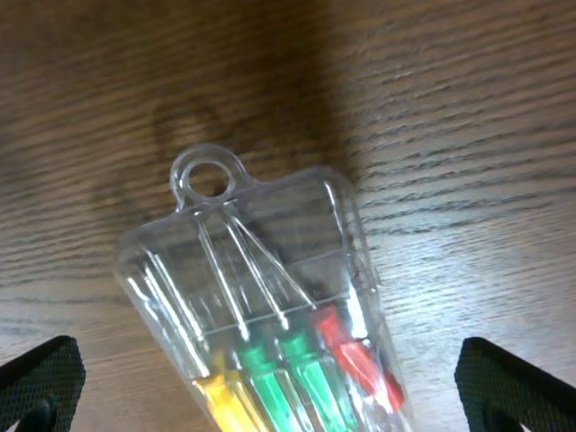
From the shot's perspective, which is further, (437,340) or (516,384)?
(437,340)

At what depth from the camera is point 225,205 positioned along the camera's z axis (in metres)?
0.125

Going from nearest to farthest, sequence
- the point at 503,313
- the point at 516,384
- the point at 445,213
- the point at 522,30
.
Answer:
the point at 516,384
the point at 522,30
the point at 445,213
the point at 503,313

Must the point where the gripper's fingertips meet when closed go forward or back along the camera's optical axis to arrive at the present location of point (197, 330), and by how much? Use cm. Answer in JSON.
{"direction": "forward", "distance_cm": 4.5}

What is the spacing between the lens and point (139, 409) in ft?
0.544

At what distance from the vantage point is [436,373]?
0.537 feet

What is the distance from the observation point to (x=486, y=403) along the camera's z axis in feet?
0.280

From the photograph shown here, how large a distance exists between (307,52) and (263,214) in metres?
0.050

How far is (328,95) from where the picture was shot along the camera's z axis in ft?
0.365

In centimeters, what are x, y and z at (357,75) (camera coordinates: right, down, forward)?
(1.9, -3.9, 10.9)

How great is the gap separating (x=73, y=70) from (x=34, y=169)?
3.4 cm

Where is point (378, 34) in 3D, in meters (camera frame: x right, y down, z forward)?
(0.024, -0.049, 0.105)

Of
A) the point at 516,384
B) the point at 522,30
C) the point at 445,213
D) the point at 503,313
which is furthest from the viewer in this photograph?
the point at 503,313

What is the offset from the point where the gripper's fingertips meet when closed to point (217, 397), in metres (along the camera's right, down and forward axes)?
(-0.021, 0.033, 0.048)

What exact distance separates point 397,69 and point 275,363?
4.10 inches

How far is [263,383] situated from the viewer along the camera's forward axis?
5.57 inches

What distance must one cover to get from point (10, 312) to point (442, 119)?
16.4 cm

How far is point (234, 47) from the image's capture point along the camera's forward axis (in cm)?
10.4

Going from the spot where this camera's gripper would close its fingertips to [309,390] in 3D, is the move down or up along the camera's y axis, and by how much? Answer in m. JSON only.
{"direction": "down", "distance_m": 0.030}

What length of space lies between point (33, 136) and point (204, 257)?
0.211 ft

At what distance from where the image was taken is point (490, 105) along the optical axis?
0.115 metres

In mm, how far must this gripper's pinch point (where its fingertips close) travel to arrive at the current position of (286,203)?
50

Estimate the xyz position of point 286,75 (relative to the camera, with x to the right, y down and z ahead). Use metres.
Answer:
(-0.001, -0.039, 0.108)

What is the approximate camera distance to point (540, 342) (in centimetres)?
15.9

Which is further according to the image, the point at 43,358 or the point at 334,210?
the point at 334,210

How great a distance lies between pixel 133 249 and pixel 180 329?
3.5cm

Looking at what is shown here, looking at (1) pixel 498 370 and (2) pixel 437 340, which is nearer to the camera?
(1) pixel 498 370
